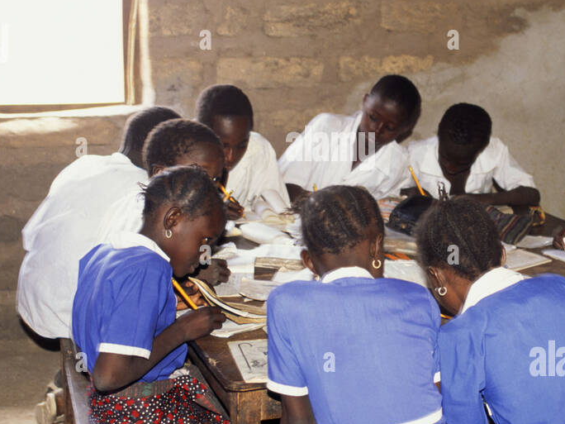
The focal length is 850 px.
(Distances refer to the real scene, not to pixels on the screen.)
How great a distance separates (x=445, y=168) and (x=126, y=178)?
161cm

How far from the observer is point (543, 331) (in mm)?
1828

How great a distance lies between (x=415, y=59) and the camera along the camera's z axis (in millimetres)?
4746

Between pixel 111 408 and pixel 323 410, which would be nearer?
pixel 323 410

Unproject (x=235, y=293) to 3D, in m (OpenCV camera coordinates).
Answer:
(-0.14, 0.25, 2.58)

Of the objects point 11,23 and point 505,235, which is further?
point 11,23

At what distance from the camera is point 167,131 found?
2895 mm

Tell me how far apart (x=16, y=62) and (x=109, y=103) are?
1.68 feet

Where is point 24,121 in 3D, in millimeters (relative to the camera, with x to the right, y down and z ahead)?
(-1308, -463, 4382)

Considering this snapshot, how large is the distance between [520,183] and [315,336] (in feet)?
8.31

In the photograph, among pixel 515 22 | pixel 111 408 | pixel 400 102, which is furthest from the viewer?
pixel 515 22

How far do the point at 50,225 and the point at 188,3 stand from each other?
6.24 ft

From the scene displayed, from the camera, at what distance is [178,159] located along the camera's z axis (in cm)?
285

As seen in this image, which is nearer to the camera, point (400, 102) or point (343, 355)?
point (343, 355)

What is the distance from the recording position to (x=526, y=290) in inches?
73.5

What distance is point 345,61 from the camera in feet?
15.4

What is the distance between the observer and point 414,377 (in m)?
1.87

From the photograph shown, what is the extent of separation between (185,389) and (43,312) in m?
0.77

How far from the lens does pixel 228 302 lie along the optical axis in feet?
8.24

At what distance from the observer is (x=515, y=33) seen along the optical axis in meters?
4.84

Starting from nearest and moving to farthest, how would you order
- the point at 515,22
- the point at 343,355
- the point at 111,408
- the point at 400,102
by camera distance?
the point at 343,355
the point at 111,408
the point at 400,102
the point at 515,22

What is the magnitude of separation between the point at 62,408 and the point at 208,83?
187cm

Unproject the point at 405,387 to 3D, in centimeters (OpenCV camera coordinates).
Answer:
(27, 38, 186)
